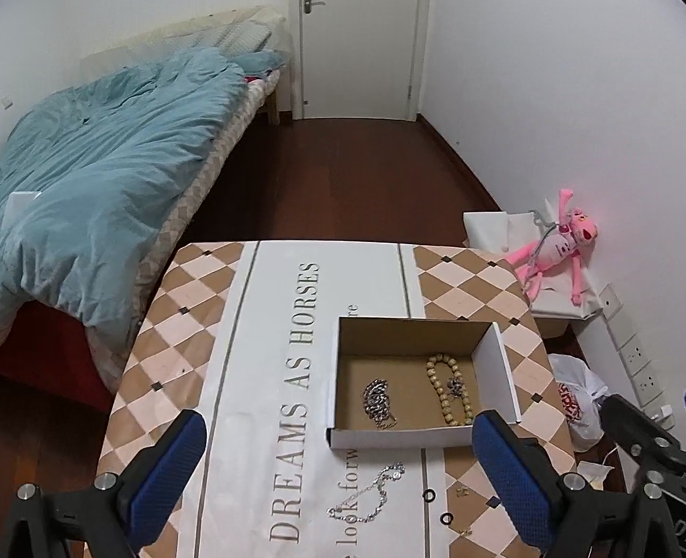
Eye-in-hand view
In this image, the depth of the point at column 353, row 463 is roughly 28.6 centimetres.
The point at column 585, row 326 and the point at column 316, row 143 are 174.1 centimetres apart.
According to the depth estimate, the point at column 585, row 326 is 79.1 centimetres from the camera.
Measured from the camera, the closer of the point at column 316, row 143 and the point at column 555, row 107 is the point at column 555, row 107.
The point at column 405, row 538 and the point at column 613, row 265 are 87.3 centimetres apart.
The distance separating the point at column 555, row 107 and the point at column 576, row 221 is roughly 43.7 centimetres.
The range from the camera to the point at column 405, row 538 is 23.1 centimetres.
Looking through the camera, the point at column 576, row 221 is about 74.3 centimetres away.
